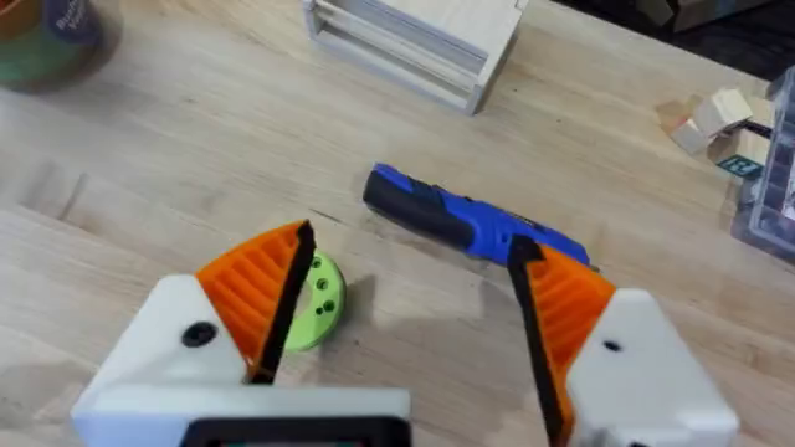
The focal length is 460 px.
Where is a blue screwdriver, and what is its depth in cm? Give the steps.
Location: (466, 224)
Edges: (465, 253), (486, 203)
Size in pixels = sqrt((486 - 465)**2 + (253 - 203)**2) = 54 px
Physical size ~ 4.6 cm
Depth = focal length * physical size / size in pixels = 460 * 4.6 / 54 = 39.2 cm
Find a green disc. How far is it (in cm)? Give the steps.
Location: (316, 298)
Edges: (307, 349), (335, 263)
Size in pixels = sqrt((335 - 307)**2 + (349 - 263)**2) = 90 px
Physical size ~ 7.2 cm
Depth = focal length * physical size / size in pixels = 460 * 7.2 / 90 = 36.8 cm
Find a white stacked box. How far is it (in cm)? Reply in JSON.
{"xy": [410, 36], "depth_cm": 43.2}
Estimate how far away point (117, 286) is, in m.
0.382
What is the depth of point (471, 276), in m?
0.406
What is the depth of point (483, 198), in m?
0.427
